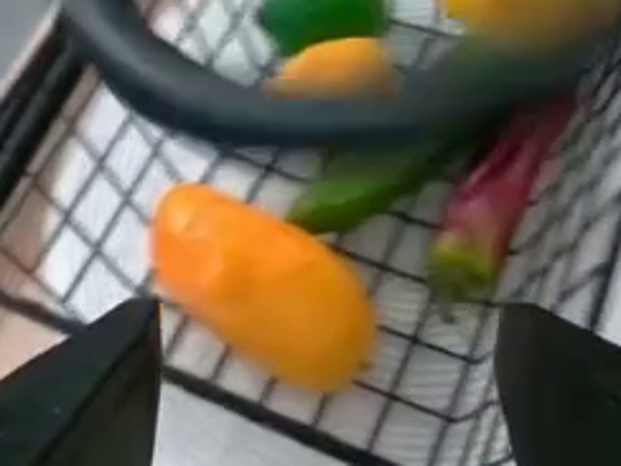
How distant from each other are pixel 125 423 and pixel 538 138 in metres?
0.330

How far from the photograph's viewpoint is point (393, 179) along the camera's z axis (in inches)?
14.93

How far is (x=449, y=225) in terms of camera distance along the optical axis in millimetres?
365

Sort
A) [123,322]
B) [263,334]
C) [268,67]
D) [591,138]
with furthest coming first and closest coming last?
[268,67] → [591,138] → [263,334] → [123,322]

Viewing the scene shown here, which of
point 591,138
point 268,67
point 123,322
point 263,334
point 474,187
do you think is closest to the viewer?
point 123,322

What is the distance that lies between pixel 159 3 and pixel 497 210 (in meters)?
0.243

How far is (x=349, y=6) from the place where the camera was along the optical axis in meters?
0.421

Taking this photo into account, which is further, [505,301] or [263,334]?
[505,301]

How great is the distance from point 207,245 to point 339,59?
0.115 metres

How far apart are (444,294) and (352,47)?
12.6cm

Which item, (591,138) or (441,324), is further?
(591,138)

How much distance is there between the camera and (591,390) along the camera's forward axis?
8.4 centimetres

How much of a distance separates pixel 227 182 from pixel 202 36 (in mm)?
100

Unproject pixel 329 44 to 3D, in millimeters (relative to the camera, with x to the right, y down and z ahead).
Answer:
(9, -93, 403)

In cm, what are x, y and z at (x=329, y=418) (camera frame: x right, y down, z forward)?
(0.8, 8.0, 36.1)

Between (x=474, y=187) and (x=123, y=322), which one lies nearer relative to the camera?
(x=123, y=322)

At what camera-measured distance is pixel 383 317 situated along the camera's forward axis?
1.253ft

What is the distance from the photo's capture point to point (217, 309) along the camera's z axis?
0.340 metres

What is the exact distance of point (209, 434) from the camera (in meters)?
0.361

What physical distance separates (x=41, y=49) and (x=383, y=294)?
9.16 inches

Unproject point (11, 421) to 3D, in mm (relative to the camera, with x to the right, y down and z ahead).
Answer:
(-25, 16, 69)

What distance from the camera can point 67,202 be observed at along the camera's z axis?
0.423 metres

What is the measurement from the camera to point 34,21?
5.498 feet
